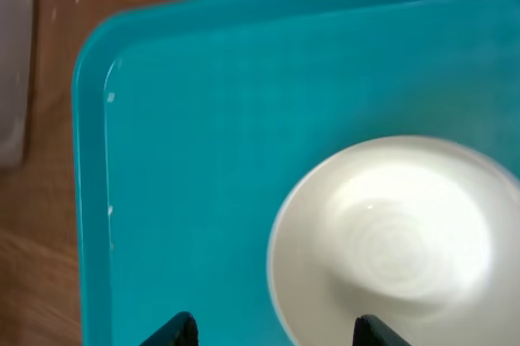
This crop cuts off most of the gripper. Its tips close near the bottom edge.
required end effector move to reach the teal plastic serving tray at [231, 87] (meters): left 0.029, up 0.040 and forward 0.169
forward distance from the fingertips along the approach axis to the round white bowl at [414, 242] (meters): 0.101
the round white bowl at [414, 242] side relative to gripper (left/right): right
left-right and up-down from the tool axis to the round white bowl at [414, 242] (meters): right 0.076 and down 0.033
